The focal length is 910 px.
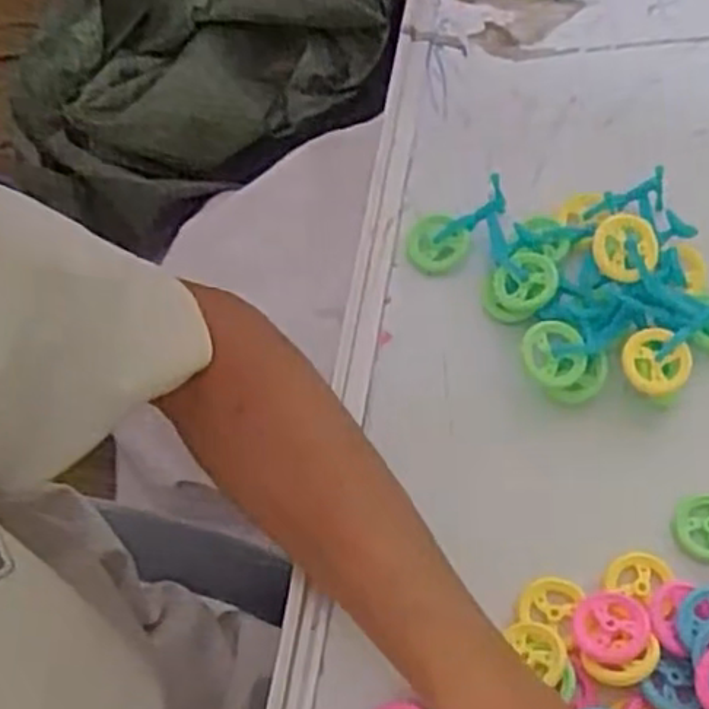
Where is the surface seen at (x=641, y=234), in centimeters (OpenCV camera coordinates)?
(12.6, -5.3, 39.8)

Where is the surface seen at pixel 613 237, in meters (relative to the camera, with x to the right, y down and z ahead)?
(0.114, -0.052, 0.399)

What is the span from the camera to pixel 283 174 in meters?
0.834

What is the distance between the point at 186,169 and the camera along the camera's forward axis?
0.942 meters

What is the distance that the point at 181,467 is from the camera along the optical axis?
0.795 metres

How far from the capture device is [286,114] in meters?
0.984

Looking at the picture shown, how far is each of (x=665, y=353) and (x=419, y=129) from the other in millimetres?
188

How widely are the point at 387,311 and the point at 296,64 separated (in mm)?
622

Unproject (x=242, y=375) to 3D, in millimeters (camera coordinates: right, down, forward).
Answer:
(-44, 9, 368)

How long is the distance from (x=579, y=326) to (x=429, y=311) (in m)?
0.076

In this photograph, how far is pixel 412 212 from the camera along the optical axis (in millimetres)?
464

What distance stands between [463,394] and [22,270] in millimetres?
200

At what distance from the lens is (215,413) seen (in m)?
0.363

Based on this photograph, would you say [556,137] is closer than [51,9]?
Yes

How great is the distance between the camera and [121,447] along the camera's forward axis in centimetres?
80.6

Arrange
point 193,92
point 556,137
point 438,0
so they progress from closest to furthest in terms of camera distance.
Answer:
1. point 556,137
2. point 438,0
3. point 193,92

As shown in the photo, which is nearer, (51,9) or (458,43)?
(458,43)

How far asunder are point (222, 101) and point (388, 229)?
563 mm

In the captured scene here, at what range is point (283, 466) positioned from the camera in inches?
13.32

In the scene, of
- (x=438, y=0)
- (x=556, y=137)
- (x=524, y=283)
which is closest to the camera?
(x=524, y=283)

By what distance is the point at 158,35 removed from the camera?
3.289 ft

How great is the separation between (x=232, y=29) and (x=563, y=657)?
81.3cm

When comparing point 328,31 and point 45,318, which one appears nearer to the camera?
point 45,318
